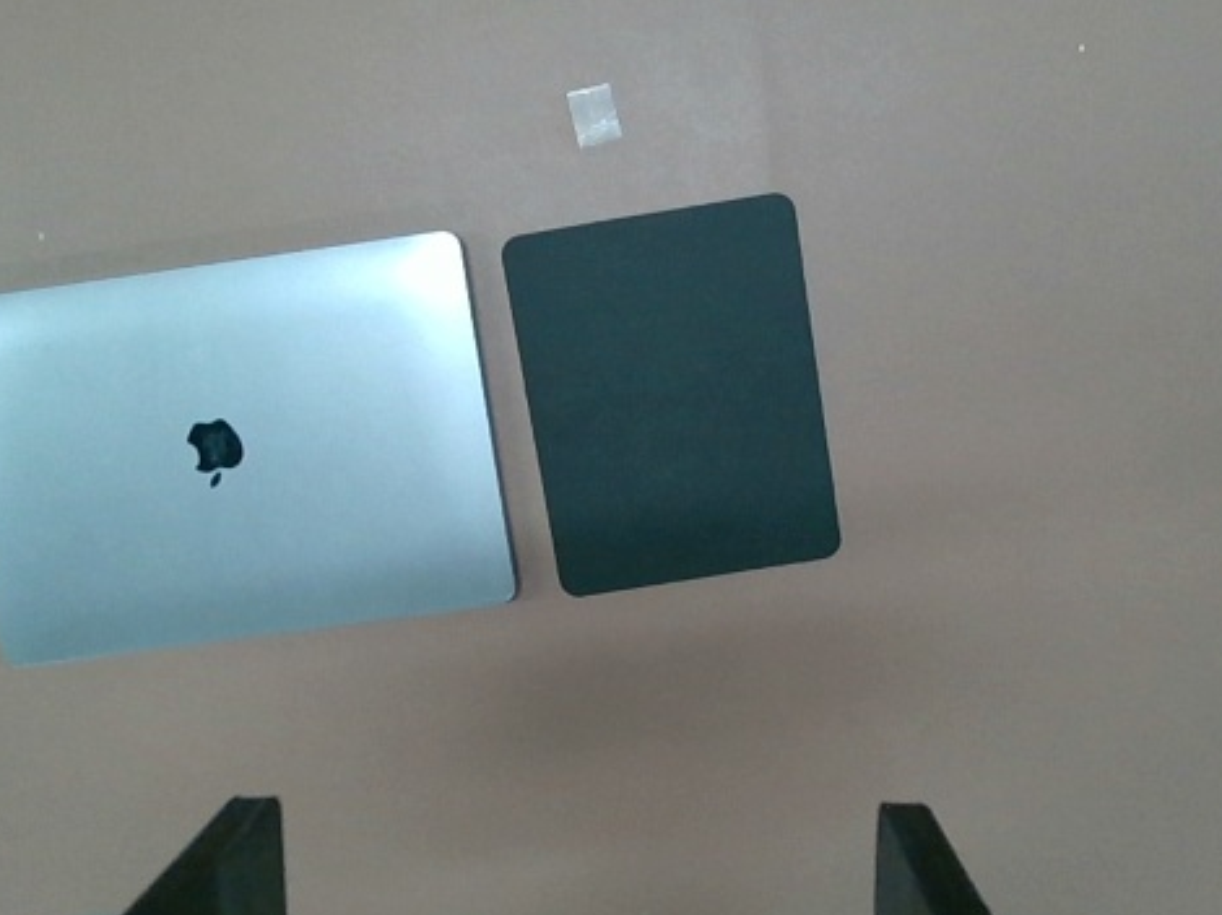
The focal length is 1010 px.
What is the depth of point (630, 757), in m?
0.604
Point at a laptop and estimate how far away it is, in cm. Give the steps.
Location: (235, 448)
Opposite edges: (193, 269), (245, 634)
Apparent size = √((245 − 193)² + (634 − 269)²) = 369 px
Real size ≈ 21.0 cm
Distance = focal length × real size ÷ apparent size = 1010 × 21.0 ÷ 369 = 57.5 cm
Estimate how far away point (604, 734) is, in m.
0.601
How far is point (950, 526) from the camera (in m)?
0.582
